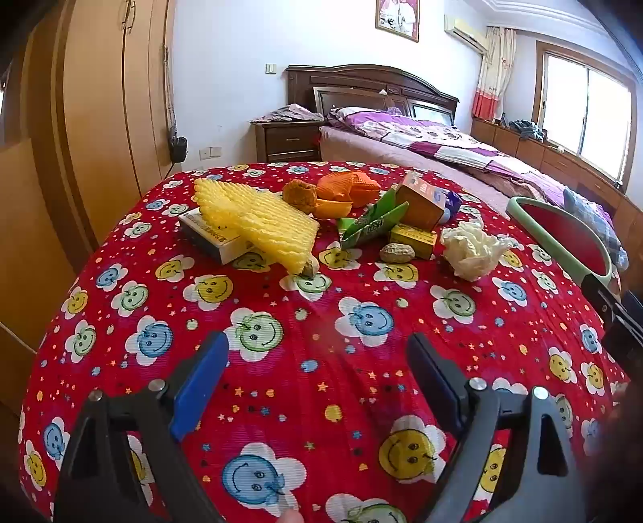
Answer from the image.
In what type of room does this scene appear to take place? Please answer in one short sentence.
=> The scene appears to take place in a bedroom.
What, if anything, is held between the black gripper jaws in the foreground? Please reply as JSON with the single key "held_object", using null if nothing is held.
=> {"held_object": null}
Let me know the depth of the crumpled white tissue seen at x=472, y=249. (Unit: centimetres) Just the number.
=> 16
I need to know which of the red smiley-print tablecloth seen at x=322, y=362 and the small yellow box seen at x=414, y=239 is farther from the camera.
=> small yellow box
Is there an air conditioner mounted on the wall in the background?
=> Yes, there is.
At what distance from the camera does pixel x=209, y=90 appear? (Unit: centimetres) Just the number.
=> 136
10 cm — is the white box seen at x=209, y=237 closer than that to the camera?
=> No
